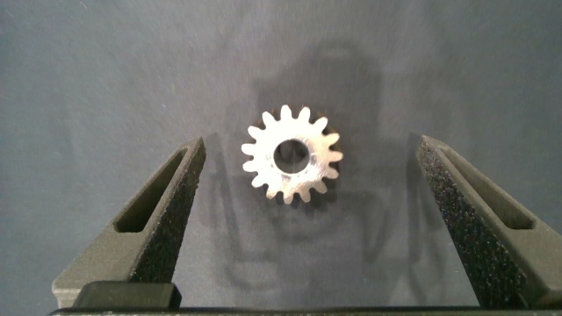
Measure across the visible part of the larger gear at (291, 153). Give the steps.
Real size: about 4.1 cm
Endpoints: (287, 105), (295, 192)
Apparent size = sqrt((295 - 287)^2 + (192 - 105)^2) = 87 px
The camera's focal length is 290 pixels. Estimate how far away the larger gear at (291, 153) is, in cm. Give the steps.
Depth = focal length * real size / apparent size = 290 * 4.1 / 87 = 13.7 cm
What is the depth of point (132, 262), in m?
0.068
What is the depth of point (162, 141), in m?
0.146
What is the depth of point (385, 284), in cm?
15.8
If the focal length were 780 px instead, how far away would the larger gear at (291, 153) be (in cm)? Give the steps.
Depth = focal length * real size / apparent size = 780 * 4.1 / 87 = 36.8 cm
